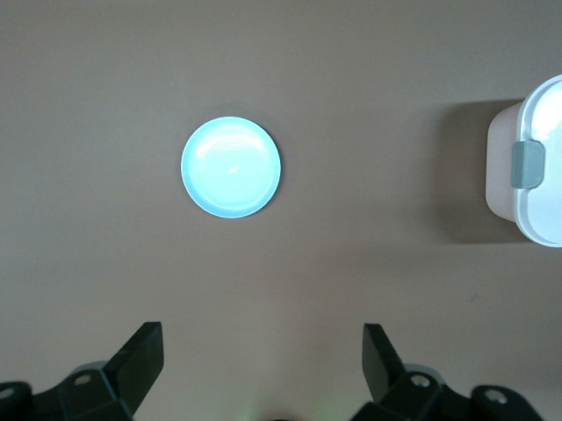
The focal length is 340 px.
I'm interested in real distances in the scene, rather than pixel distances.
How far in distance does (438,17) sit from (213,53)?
0.399m

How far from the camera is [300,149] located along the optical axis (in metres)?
0.630

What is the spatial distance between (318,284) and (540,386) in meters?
0.482

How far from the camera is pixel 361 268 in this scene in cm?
65.5

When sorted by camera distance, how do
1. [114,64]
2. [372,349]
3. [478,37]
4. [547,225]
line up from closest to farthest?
1. [372,349]
2. [547,225]
3. [478,37]
4. [114,64]

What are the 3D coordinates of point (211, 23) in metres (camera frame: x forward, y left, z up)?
(0.607, 0.131, 0.344)

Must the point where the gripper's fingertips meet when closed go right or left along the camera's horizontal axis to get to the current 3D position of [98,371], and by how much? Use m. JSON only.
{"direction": "left", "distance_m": 0.049}

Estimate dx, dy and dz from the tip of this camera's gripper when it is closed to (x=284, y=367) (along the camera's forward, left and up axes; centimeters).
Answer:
(53.0, -1.3, -25.1)

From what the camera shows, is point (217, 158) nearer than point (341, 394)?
Yes

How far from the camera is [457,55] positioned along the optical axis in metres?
0.590

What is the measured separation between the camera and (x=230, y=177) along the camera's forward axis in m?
0.641

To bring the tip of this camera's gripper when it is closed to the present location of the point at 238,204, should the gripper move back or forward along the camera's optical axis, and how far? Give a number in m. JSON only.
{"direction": "forward", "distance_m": 0.484}

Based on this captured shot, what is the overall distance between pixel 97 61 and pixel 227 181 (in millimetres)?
331

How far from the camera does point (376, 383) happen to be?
13.0cm

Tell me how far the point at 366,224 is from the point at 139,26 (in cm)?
55.6

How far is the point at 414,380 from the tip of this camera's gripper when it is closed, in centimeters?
7.9

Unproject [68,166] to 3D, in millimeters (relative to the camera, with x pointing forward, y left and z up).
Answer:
(662, 421, 94)

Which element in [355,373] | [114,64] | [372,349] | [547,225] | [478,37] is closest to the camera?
[372,349]

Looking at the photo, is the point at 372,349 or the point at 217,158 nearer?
the point at 372,349

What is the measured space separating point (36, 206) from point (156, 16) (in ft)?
1.445

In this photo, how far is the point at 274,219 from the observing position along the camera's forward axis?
652mm

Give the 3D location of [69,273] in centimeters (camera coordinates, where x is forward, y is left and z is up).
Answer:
(69.4, 44.0, -12.1)

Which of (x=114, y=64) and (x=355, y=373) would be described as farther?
(x=355, y=373)

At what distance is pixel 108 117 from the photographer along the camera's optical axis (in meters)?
0.643

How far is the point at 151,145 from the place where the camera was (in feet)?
2.119

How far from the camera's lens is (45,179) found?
66.9 cm

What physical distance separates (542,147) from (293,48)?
41.8 cm
